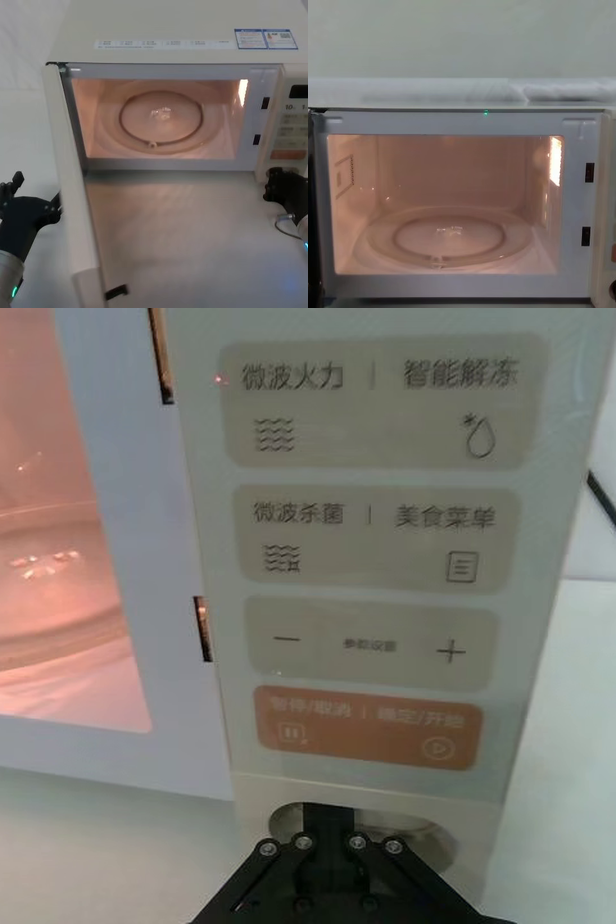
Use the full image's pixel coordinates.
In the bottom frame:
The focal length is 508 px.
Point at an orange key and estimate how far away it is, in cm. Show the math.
Position in the image: (366, 733)
Endpoints: (256, 717), (480, 738)
Apparent size = √((480 − 256)² + (738 − 717)²) = 225 px
Actual size ≈ 5.9 cm
Distance = focal length × actual size ÷ apparent size = 508 × 5.9 ÷ 225 = 13.3 cm
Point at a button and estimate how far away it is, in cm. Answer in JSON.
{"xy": [423, 838], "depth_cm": 16.2}
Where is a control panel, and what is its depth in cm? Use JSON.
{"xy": [366, 564], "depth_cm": 11.0}
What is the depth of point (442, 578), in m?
0.109
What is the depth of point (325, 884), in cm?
13.9
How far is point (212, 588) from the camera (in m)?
0.122
